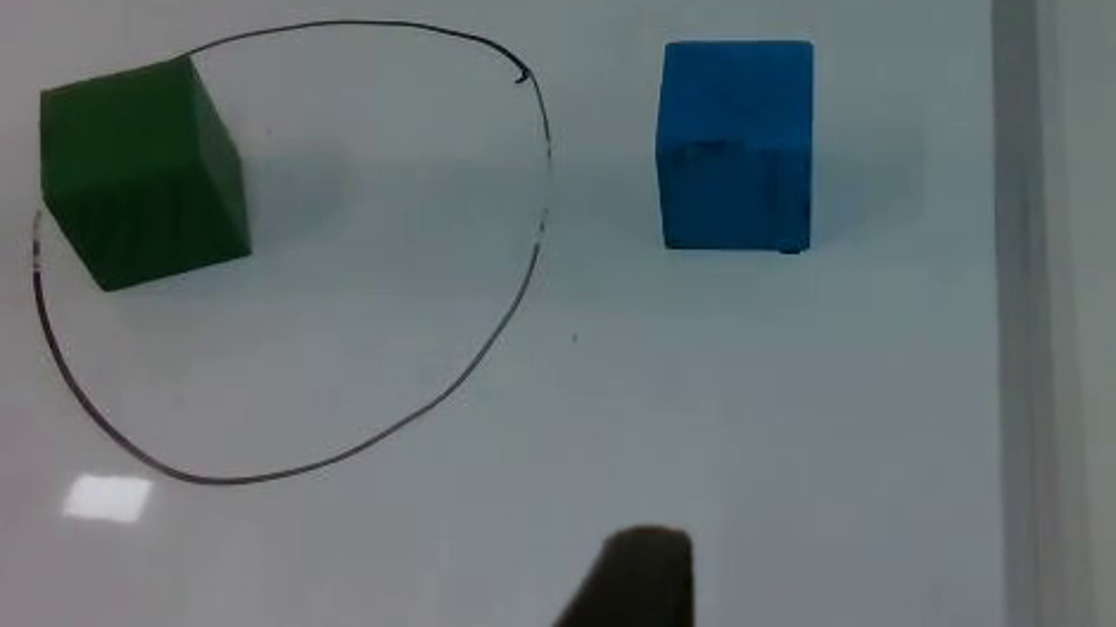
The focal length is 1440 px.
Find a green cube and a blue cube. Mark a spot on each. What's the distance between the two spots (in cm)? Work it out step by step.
Green cube: pixel (148, 174), depth ≈ 45.1 cm
Blue cube: pixel (737, 148), depth ≈ 44.8 cm
Difference in the image plane ≈ 18.2 cm
Depth difference = 45.1 − 44.8 = 0.3 cm
Total distance = √(difference in the image plane² + depth difference²) = √(18.2² + 0.3²) = 18.2 cm
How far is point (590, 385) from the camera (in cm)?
45.2
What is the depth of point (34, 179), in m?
0.522
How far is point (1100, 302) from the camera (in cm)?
46.8
